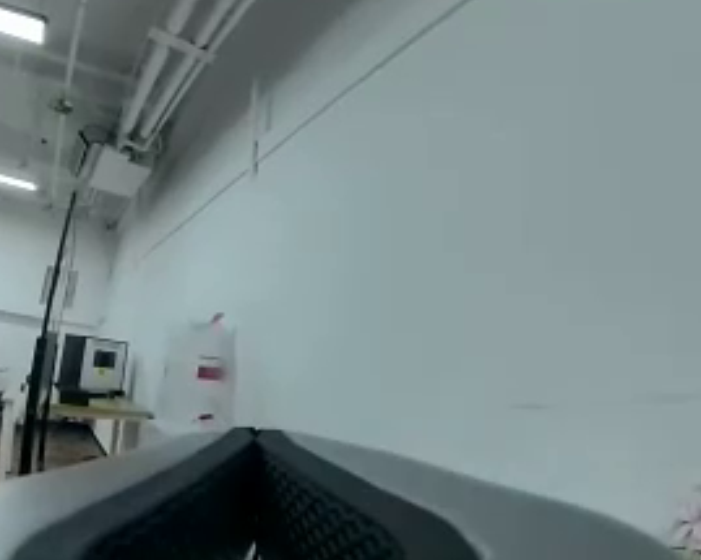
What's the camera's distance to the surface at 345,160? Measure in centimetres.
Approx. 132.8 centimetres.
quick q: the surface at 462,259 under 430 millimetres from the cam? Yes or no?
No.
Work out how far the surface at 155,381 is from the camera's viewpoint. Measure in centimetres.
Approx. 242.6 centimetres.
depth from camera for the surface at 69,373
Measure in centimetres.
Approx. 246.5 centimetres.
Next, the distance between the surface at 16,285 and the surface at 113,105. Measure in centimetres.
Approx. 277.2 centimetres.
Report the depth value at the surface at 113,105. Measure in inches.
Approx. 106.5 inches.
